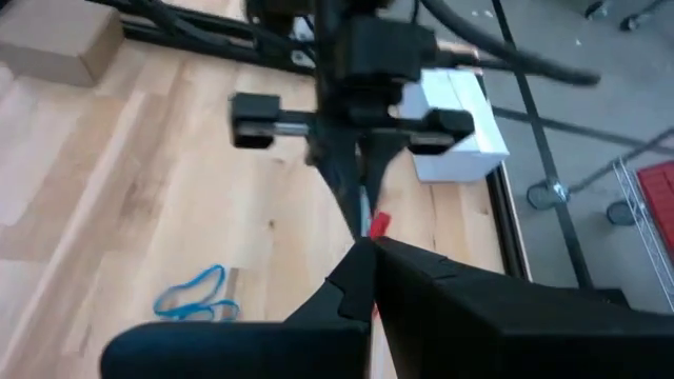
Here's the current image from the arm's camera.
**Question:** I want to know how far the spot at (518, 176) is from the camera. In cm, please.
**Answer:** 156.8 centimeters.

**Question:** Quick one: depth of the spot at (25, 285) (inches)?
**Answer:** 13.0 inches.

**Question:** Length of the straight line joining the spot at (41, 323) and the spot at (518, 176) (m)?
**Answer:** 1.684 meters.

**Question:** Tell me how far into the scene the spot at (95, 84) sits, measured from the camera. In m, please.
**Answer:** 0.452 meters.

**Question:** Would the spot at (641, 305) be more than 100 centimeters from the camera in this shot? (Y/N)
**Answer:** Y.

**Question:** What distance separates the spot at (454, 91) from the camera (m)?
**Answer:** 0.502 meters.

